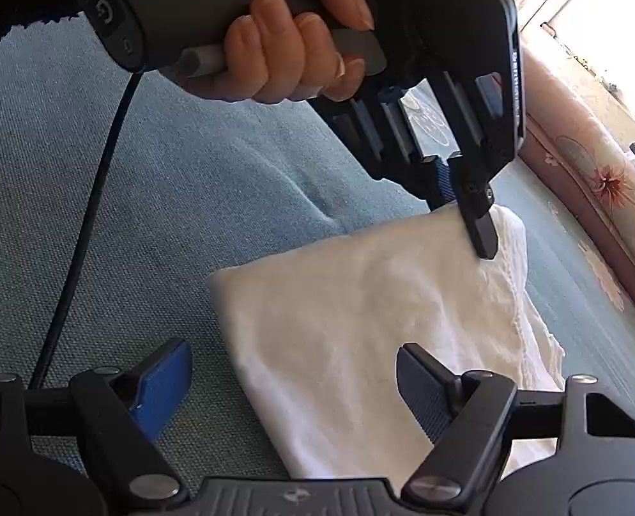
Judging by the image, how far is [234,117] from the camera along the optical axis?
28.7 centimetres

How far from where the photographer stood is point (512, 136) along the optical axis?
0.22 m

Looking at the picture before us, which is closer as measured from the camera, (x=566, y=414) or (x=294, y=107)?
(x=566, y=414)

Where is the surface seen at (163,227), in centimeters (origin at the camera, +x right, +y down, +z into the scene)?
(-6.6, -1.3, 19.5)

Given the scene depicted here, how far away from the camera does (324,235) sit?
261mm

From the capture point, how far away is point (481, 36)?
18.3 cm

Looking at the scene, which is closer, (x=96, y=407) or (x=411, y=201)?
(x=96, y=407)

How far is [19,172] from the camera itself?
0.17 metres

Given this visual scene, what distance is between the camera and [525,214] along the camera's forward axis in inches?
23.15

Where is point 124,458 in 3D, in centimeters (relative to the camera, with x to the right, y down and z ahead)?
(-2.9, 3.1, 6.4)

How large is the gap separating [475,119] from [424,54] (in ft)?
0.14

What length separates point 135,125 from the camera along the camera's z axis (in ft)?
0.74

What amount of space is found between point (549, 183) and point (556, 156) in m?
0.06

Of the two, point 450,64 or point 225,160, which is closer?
point 450,64

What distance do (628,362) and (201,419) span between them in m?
0.59

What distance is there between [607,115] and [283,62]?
8.425ft

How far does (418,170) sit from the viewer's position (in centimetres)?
27.3

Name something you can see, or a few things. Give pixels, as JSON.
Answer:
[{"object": "black cable", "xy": [82, 234]}]
